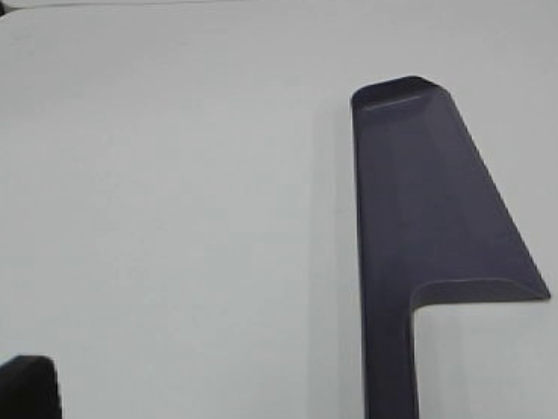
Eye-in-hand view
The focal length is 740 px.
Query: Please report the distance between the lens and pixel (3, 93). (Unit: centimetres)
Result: 61.1
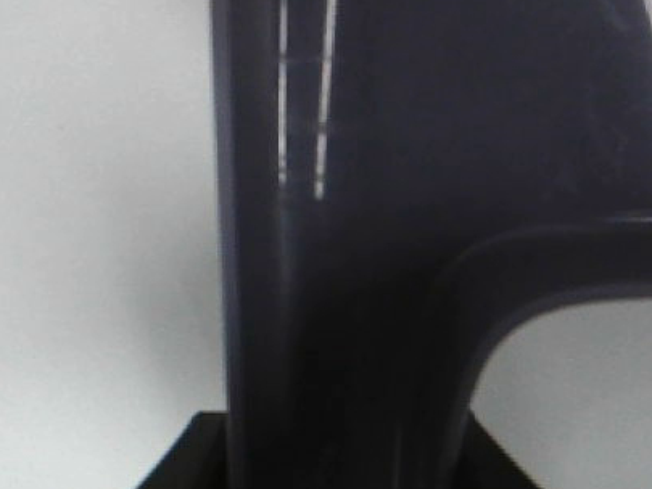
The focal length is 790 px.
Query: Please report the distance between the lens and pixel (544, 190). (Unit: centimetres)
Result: 11.4
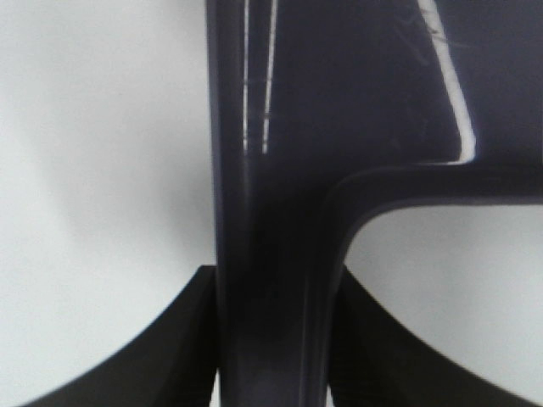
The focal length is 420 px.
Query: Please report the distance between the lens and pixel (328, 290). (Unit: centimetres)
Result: 10.7
